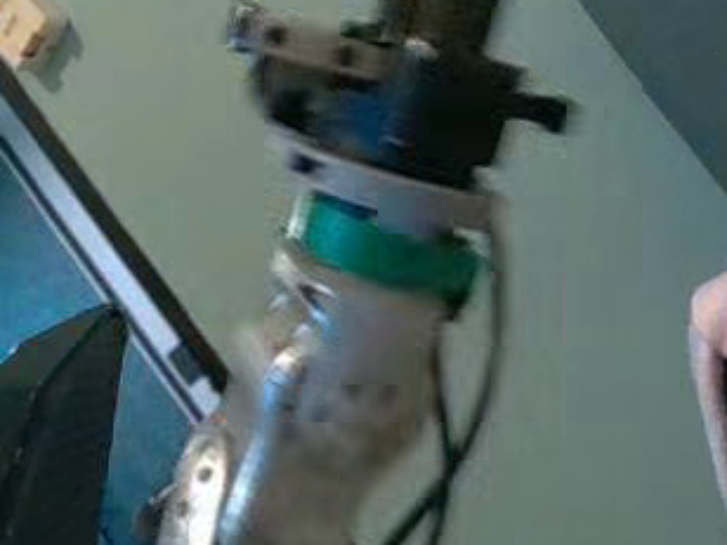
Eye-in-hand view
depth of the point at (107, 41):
79 centimeters
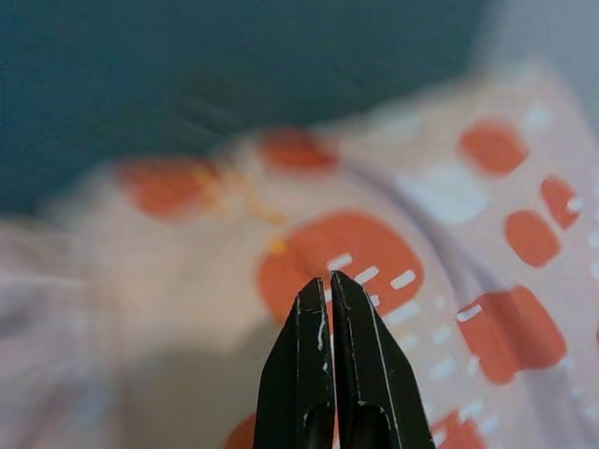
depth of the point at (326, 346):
8 centimeters
